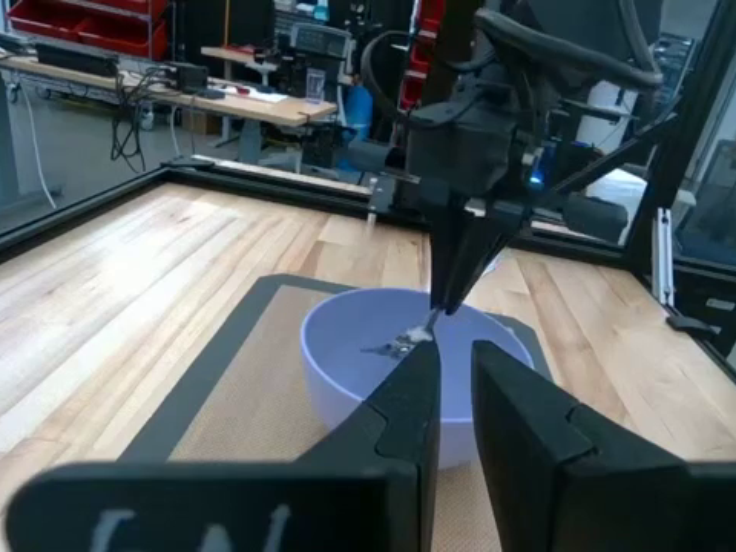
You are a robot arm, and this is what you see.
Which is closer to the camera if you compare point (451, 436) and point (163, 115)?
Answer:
point (451, 436)
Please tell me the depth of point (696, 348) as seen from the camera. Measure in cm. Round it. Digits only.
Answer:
54
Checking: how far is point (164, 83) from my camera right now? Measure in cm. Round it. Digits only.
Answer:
195
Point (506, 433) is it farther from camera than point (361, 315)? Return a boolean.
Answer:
False
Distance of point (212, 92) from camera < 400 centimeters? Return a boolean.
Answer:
True
